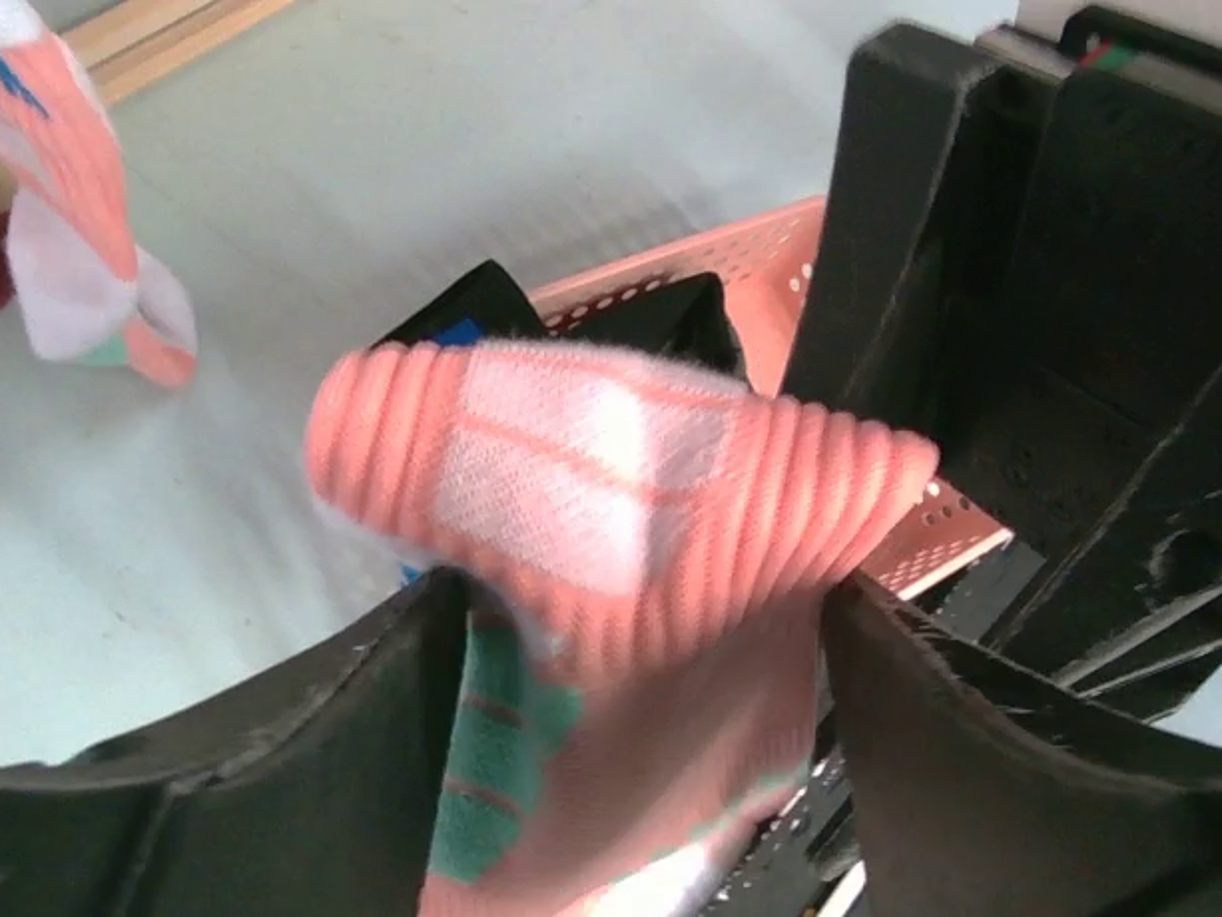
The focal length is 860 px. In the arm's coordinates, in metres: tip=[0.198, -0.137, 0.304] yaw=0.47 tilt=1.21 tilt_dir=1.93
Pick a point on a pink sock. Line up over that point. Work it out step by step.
Pink sock: at (662, 503)
Going straight down, the gripper lands at: (489, 701)
Gap right in the picture ≈ -0.005 m (as if seen from straight overhead; perspective puts the point's pixel right of the landing spot)
Gap up in the picture ≈ 0.005 m
Picture right, in the arm's axes = (cos(yaw), sin(yaw)) = (cos(0.47), sin(0.47)) = (0.892, 0.453)
Picture up, in the arm's axes = (-sin(yaw), cos(yaw)) = (-0.453, 0.892)
Move = gap right × picture right + gap up × picture up = -0.005 × (0.892, 0.453) + 0.005 × (-0.453, 0.892) = (-0.007, 0.002) m
New position = tip + move = (0.198, -0.137) + (-0.007, 0.002) = (0.191, -0.135) m
Length of the move = √((-0.007)² + 0.002²) = 0.007 m
Lined up before the move (within 0.02 m)? 0.007 < 0.02, so yes
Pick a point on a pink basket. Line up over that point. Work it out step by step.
Pink basket: at (756, 250)
Going straight down, the gripper lands at: (489, 701)
Gap right in the picture ≈ 0.134 m
Gap up in the picture ≈ 0.248 m
Picture right, in the arm's axes = (cos(yaw), sin(yaw)) = (cos(0.47), sin(0.47)) = (0.892, 0.453)
Picture up, in the arm's axes = (-sin(yaw), cos(yaw)) = (-0.453, 0.892)
Move = gap right × picture right + gap up × picture up = 0.134 × (0.892, 0.453) + 0.248 × (-0.453, 0.892) = (0.007, 0.282) m
New position = tip + move = (0.198, -0.137) + (0.007, 0.282) = (0.205, 0.145) m
Length of the move = √(0.007² + 0.282²) = 0.282 m
Lined up before the move (within 0.02 m)? 0.282 ≥ 0.02, so no
